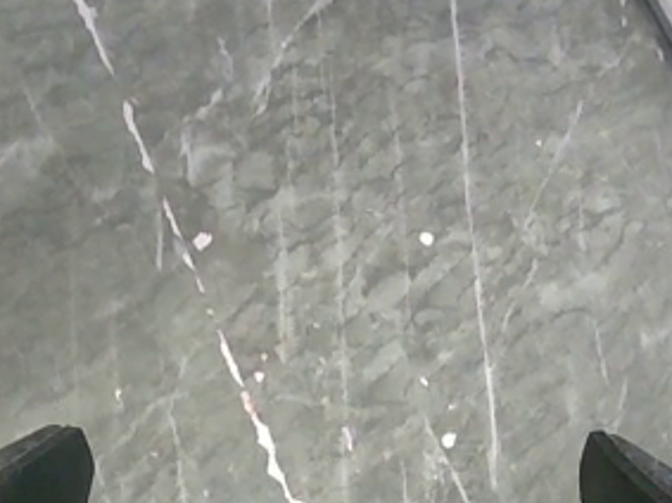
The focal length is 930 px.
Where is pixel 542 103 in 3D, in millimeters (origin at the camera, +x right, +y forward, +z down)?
(111, 505, -79)

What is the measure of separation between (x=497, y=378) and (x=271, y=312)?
11.9cm

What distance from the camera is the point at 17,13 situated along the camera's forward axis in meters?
0.38

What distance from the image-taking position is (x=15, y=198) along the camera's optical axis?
354 millimetres

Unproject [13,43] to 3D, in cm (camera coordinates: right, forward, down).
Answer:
(-12.4, 37.1, -7.9)

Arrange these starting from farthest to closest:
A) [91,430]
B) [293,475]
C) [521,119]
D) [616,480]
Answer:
1. [521,119]
2. [293,475]
3. [91,430]
4. [616,480]

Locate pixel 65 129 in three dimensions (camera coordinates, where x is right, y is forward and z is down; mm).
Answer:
(-105, 371, -47)

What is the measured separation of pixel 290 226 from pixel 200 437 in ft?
0.33

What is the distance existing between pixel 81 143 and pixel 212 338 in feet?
0.30

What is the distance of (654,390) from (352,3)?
0.832 ft

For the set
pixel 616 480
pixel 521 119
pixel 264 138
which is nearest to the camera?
pixel 616 480

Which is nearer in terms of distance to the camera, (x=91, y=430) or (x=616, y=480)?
(x=616, y=480)

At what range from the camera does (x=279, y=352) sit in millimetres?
388

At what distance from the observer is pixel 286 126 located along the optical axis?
42.1 cm

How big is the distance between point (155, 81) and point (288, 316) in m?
0.11

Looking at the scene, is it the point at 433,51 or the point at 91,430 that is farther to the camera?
the point at 433,51

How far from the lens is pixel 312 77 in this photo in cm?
43.5

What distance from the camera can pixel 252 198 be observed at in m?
0.40

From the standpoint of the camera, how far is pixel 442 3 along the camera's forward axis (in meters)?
0.49

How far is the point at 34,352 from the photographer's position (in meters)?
0.34

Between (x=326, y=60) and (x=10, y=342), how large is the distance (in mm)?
196

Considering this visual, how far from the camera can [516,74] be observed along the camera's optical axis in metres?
0.50

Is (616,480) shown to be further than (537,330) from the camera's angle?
No
